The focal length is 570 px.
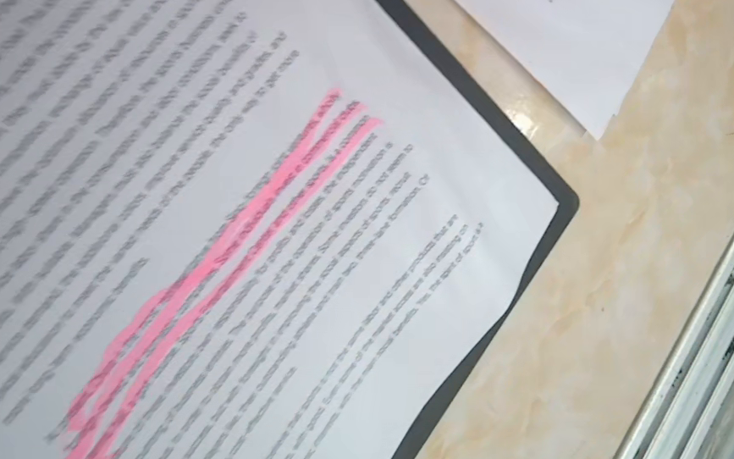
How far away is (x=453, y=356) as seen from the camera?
0.255 m

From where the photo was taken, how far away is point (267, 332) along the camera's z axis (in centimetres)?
23.2

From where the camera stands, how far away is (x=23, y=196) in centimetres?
20.5

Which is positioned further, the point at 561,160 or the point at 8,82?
the point at 561,160

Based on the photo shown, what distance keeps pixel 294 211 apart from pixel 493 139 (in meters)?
0.087

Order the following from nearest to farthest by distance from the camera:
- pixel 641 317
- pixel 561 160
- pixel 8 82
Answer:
pixel 8 82 < pixel 561 160 < pixel 641 317

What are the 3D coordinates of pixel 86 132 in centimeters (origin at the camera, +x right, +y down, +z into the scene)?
(-8.2, -2.9, 20.6)

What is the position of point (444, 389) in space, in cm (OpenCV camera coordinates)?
(3.7, 6.6, 25.8)

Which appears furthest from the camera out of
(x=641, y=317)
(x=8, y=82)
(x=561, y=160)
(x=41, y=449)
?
(x=641, y=317)

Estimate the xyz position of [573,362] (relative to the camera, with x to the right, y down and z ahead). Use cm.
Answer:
(10.6, 6.4, 27.9)

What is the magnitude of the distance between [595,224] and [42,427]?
0.225 metres

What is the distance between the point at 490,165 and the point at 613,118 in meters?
0.073

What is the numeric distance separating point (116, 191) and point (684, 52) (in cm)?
26.0

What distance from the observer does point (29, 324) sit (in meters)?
0.212

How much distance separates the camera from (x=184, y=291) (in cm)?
22.2

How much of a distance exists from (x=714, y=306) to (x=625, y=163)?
0.111 m

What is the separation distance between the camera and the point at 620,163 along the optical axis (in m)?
0.267

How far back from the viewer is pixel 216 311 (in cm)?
22.6

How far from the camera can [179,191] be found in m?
0.216

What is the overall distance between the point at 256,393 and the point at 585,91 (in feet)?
0.604

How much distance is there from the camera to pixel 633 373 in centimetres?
29.3

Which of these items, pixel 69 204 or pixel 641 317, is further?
pixel 641 317

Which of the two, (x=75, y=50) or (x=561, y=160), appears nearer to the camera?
(x=75, y=50)
